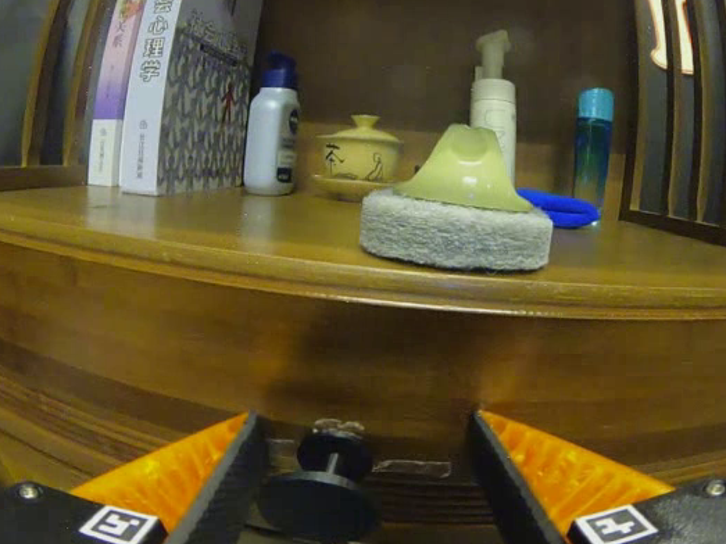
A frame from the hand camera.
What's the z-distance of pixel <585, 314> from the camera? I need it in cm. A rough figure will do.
Around 13 cm
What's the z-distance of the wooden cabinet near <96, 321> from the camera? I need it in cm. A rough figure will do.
Around 15 cm
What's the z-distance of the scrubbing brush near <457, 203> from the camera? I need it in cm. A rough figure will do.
Around 15 cm
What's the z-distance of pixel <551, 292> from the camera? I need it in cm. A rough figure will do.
Around 14 cm
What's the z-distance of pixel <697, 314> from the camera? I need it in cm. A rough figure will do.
Around 13 cm
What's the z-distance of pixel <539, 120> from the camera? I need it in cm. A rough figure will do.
Around 44 cm
